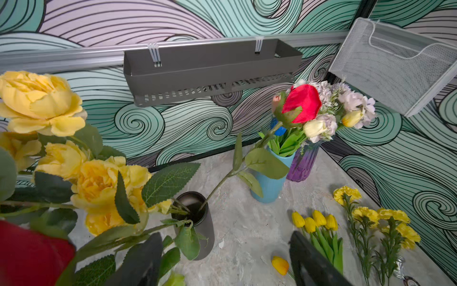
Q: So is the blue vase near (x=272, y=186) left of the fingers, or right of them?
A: right
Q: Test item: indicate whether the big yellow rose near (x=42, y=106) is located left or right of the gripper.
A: left
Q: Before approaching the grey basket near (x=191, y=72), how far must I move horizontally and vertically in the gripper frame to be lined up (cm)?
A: 6.6 to the left and 6.8 up
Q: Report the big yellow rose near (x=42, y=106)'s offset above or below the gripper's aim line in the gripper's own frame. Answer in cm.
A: 5.5 up
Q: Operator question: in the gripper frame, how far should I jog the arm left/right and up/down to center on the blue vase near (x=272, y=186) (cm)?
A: 14.0 to the right and 23.1 down
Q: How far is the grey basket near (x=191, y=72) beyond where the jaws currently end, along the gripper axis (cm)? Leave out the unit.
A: 27.3
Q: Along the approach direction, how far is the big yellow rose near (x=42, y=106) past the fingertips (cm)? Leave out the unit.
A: 7.1
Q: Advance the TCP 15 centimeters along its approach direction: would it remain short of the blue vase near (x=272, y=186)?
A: Yep
